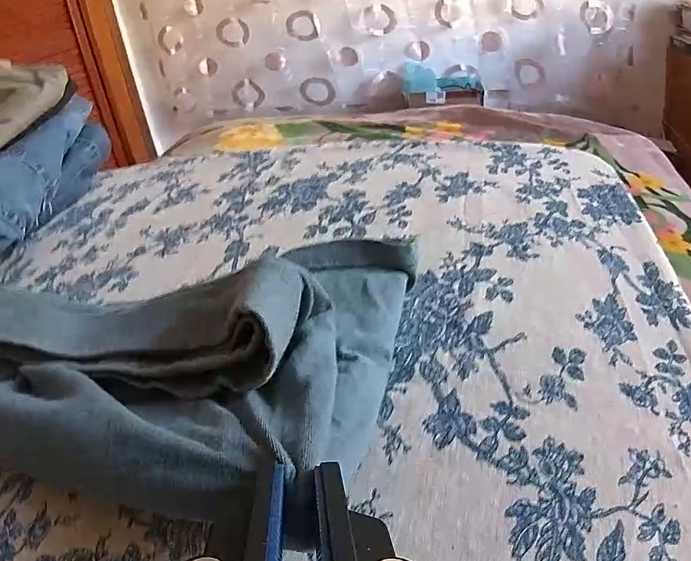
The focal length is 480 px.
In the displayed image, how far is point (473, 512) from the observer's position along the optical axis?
0.144 metres

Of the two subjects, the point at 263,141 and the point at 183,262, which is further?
the point at 263,141

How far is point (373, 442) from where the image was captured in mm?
173

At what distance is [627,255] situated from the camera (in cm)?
25.5

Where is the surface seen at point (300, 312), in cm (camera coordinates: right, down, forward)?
(-1.6, 1.2, 17.9)

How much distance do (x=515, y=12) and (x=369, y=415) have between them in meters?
2.028

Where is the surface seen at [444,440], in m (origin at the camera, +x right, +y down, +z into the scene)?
(0.037, 0.057, 0.170)

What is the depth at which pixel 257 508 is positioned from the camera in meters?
0.091

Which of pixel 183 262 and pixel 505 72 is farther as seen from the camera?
pixel 505 72

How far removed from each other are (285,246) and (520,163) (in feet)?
0.681

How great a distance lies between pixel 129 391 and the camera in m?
0.171

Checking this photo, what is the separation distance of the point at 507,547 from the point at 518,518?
12mm

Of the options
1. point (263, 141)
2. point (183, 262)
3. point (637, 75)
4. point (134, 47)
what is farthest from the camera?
point (134, 47)

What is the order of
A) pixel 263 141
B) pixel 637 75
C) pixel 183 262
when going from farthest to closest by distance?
pixel 637 75
pixel 263 141
pixel 183 262

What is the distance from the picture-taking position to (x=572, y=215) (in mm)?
297

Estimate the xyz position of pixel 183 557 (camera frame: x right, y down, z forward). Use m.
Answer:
(-0.054, 0.092, 0.139)

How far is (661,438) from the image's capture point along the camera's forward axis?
0.155m

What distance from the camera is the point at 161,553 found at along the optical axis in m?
0.140

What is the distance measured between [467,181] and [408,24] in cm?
178.8

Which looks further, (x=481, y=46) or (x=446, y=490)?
(x=481, y=46)

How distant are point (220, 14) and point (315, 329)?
2180 mm

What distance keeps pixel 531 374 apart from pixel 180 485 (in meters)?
0.143

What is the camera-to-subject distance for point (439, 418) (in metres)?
0.178
